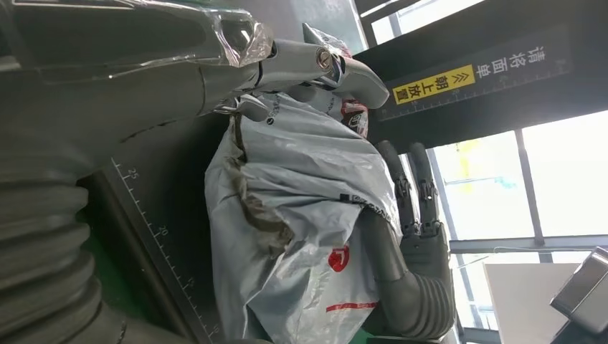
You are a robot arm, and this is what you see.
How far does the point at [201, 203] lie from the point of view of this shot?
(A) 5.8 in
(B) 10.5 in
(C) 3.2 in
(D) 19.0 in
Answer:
(B)
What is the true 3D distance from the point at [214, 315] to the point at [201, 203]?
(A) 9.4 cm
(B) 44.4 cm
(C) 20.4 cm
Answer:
(A)
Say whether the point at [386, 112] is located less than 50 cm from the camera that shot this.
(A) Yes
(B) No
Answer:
(A)
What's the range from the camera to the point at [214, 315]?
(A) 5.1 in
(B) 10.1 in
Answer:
(B)
